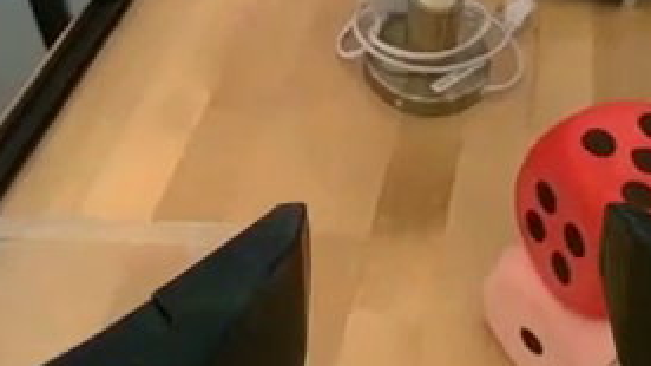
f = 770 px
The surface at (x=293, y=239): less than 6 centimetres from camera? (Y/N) N
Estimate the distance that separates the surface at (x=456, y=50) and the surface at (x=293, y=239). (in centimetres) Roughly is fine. 49
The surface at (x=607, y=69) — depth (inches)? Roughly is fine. 24
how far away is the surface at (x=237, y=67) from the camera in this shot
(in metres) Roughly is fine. 0.60
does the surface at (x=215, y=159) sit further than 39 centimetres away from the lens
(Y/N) Y
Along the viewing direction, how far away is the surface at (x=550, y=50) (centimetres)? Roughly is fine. 62
